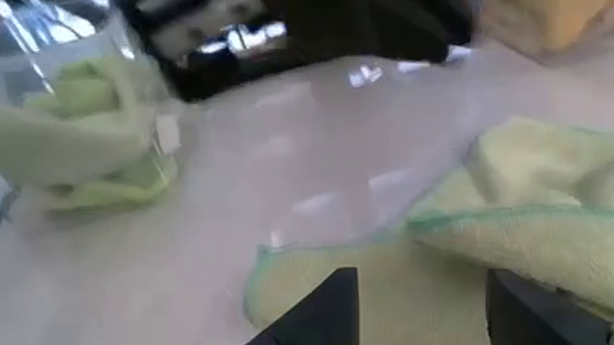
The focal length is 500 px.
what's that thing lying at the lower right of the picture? it's a pale cloth with green stitched edging.
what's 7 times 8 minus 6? it's 50
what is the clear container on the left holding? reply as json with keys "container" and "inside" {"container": "clear container", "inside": "green cloth"}
Work out whether the towel at (420, 339) or the spot at (388, 125) is the more distant one. spot at (388, 125)
closer to camera: the spot at (568, 176) or the spot at (231, 168)? spot at (568, 176)
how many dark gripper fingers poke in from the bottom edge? two of them
